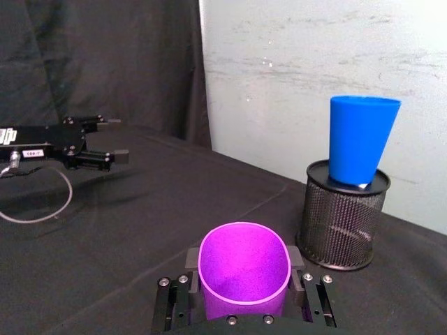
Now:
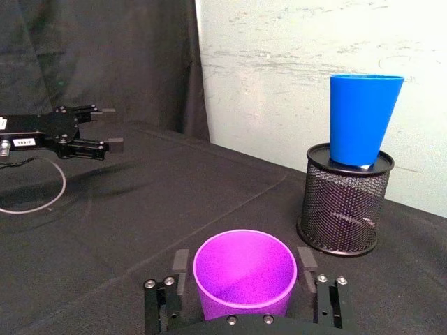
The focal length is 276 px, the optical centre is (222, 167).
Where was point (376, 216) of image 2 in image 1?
[373, 232]
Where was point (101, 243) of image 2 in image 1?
[106, 253]
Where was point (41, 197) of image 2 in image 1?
[47, 206]
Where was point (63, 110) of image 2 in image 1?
[71, 121]
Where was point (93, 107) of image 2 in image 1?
[99, 117]
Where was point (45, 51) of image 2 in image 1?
[52, 58]
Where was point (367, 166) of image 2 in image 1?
[365, 185]
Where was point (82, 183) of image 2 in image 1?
[87, 191]
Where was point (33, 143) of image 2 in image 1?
[42, 154]
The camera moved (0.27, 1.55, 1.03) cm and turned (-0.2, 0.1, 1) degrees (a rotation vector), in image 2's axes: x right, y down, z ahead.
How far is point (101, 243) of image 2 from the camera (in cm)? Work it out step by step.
In image 1: (106, 253)
Lens distortion: small
With the camera's turn undone = (106, 253) rotated by (0.2, -0.1, -1) degrees = (107, 254)
Parallax in y = 254 - 243 = 11 px
Pixels from centre = 254 - 167 = 87 px
Depth = (focal length * move down - pixels from centre * move ahead) / parallax = (276 * 1.55 - 87 * 1.03) / 11 = (427.8 - 89.61) / 11 = 338.19 / 11 = 30.7 cm
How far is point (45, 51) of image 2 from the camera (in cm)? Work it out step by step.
In image 1: (52, 58)
Lens distortion: small
With the camera's turn undone = (52, 58) rotated by (0.2, -0.1, -1) degrees = (49, 60)
Parallax in y = 60 - 51 = 9 px, too small to triangulate
Estimated depth: about 67.0 cm
